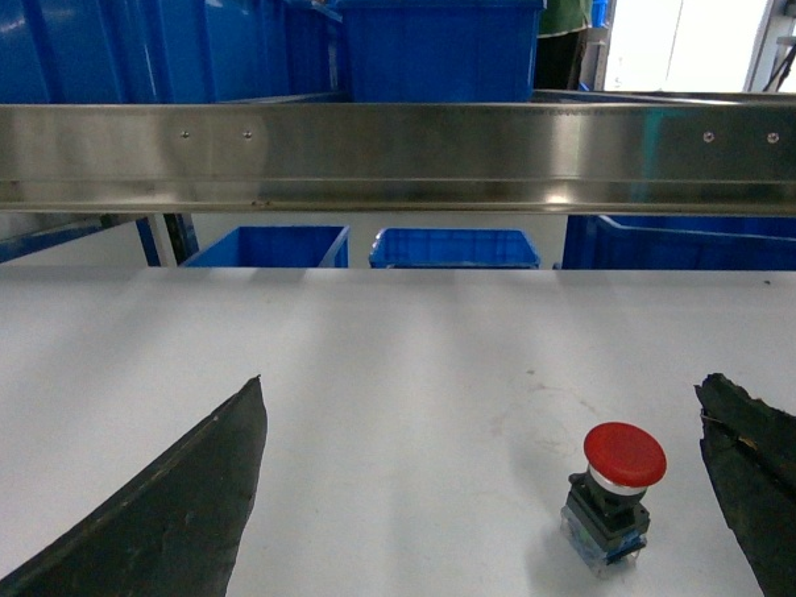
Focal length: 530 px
**Question:** Compute the lateral displacement of the red button at (614, 490) from the center of the fingertips. Reply in plain English.
**Answer:** Measured left/right from the fingertips, the red button at (614, 490) sits 7.8 cm to the right.

**Question:** From the fingertips, how far forward (along the gripper axis) is the red button at (614, 490)? Reply in plain English.
**Answer:** Along where the gripper points, the separation between its tips and the red button at (614, 490) is 9.4 cm.

